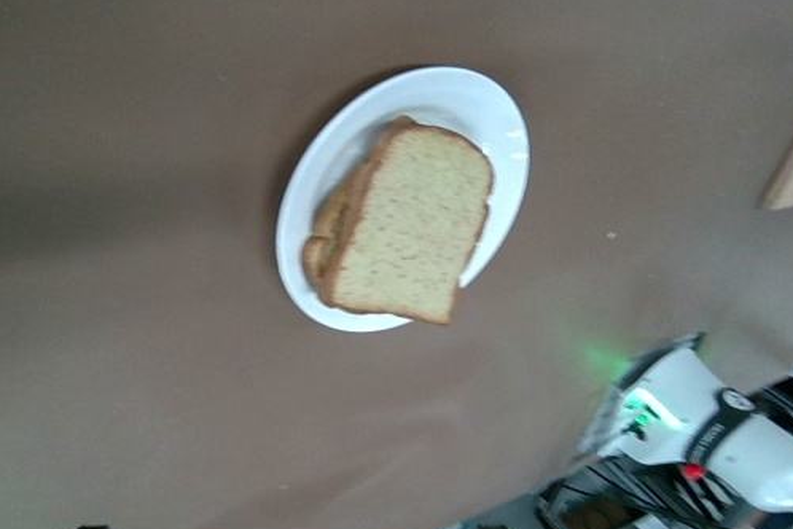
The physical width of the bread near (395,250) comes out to 4.6 in.
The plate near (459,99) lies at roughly 17.4 in from the camera.
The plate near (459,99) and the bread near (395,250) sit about 4.6 in from each other.
